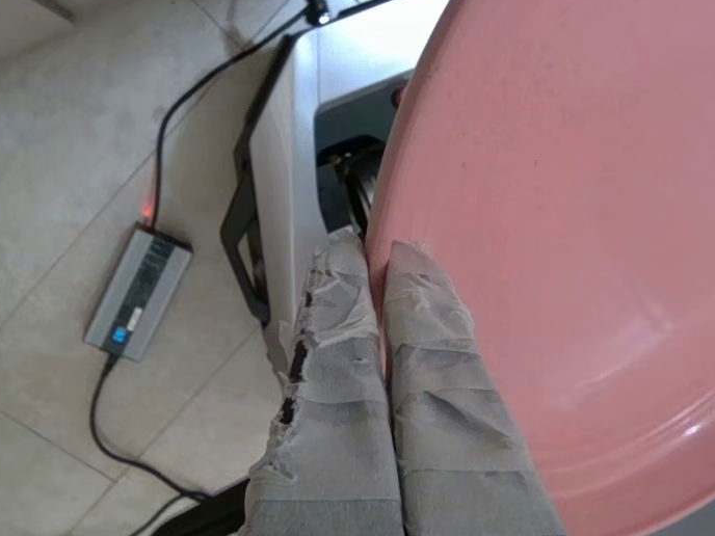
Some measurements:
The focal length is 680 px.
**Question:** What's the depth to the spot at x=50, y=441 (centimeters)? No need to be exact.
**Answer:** Around 113 cm

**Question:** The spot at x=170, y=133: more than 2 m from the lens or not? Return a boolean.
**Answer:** False

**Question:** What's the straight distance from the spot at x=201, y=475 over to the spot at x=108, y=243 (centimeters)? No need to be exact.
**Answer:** Around 47 cm

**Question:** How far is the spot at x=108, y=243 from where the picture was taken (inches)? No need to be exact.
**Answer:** Around 42 in

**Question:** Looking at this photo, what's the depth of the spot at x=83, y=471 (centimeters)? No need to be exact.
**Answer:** Around 117 cm

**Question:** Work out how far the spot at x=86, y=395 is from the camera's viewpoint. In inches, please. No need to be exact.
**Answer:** Around 45 in

